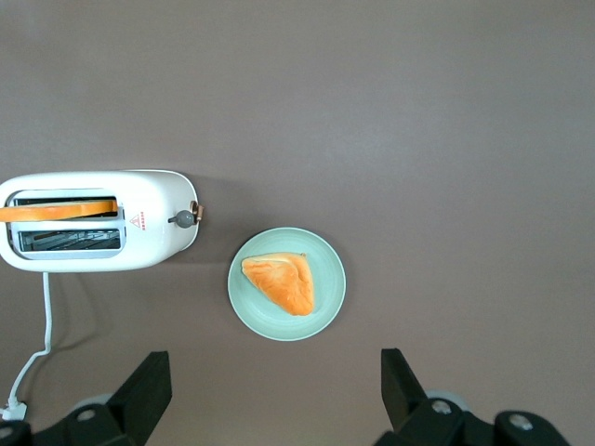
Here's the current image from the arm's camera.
**Question:** Estimate depth: the toaster button at pixel column 185, row 218. Report lengths in millimeters. Answer in a sentence.
**Answer:** The depth is 484 millimetres.

**Question:** Depth to the green plate at pixel column 325, row 307, please. Report lengths in millimeters. Answer in a sentence.
**Answer:** The camera is 622 millimetres from the green plate at pixel column 325, row 307.

**Question:** distance between the spot at column 522, row 349 and the green plate at pixel column 325, row 307 (millimeters)? Tell me briefly.
**Answer:** Approximately 374 millimetres.

**Question:** What's the z-distance of the spot at column 29, row 94 from the camera (millimeters)? Answer in a sentence.
**Answer:** The camera is 586 millimetres from the spot at column 29, row 94.

**Question:** I'd like the distance from the camera to the spot at column 71, row 61. Report lengths in millimeters. Tell me briefly.
**Answer:** Maybe 581 millimetres.

**Question:** Camera distance of the spot at column 244, row 248 (millimeters)? Answer in a sentence.
**Answer:** That's 602 millimetres.

